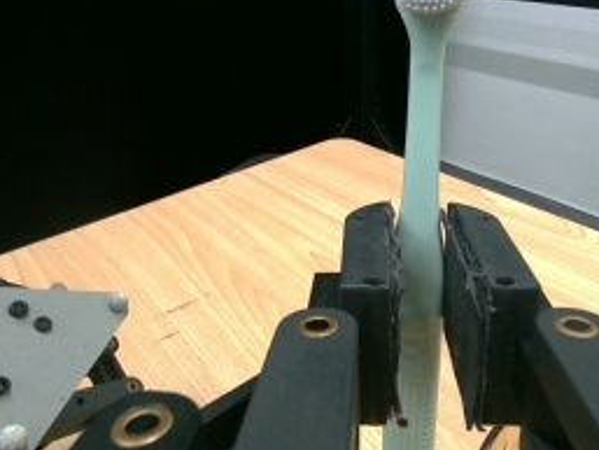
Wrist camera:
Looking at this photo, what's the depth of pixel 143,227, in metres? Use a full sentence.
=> From where the picture was taken, pixel 143,227 is about 0.4 m away.
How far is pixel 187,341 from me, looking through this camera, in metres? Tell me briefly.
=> The photo places pixel 187,341 at a depth of 0.3 m.
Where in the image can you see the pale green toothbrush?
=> 420,169
